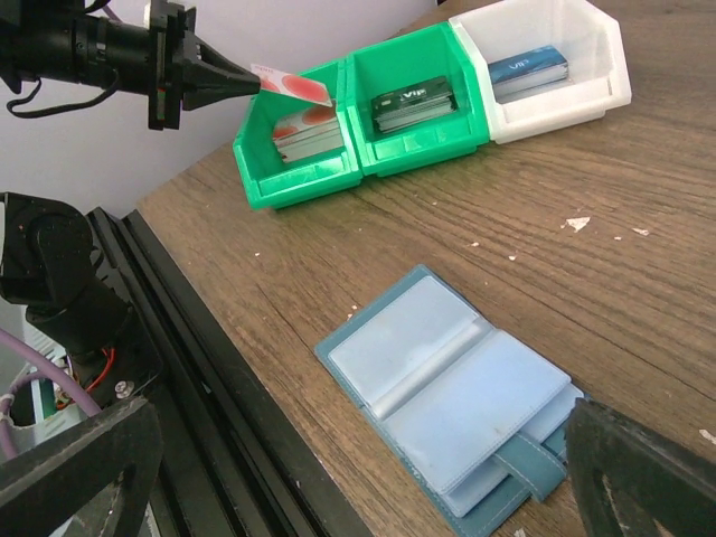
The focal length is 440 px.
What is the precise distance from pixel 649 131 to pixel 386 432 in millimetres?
343

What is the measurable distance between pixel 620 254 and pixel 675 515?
0.920ft

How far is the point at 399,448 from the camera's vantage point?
0.246 meters

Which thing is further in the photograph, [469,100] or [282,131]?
[282,131]

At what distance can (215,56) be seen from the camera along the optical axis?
419 millimetres

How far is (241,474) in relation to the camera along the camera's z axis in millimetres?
280

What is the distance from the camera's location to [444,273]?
1.124 ft

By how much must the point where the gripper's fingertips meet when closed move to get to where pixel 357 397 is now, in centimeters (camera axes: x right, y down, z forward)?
(-0.1, 4.9, 18.8)

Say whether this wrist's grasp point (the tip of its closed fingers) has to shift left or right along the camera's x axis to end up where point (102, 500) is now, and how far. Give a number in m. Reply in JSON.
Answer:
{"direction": "left", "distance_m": 0.049}

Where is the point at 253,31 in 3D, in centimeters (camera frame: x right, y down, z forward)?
(-15.8, -36.5, 66.9)

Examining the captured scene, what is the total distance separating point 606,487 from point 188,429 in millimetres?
301

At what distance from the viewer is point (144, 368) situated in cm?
36.0

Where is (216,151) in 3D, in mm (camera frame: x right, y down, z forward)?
(-204, -171, 638)

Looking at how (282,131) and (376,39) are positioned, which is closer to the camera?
(282,131)

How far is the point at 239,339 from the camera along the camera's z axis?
365 mm

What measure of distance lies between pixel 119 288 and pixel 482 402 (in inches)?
15.31

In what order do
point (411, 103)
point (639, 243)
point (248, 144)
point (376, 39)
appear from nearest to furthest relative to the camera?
point (639, 243) → point (248, 144) → point (411, 103) → point (376, 39)

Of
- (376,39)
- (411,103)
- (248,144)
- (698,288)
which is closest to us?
(698,288)

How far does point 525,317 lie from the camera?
294 mm

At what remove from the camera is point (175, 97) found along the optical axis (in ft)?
1.288

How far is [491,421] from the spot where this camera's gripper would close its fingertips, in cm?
16.4

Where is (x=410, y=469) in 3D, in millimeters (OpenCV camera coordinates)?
(31, 113, 245)

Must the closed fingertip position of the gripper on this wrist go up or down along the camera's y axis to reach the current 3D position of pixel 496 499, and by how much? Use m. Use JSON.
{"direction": "down", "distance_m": 0.083}

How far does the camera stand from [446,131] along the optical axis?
401 mm

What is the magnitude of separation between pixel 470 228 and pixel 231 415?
0.786ft

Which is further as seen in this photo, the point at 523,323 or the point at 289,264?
the point at 289,264

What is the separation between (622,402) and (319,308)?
0.219 meters
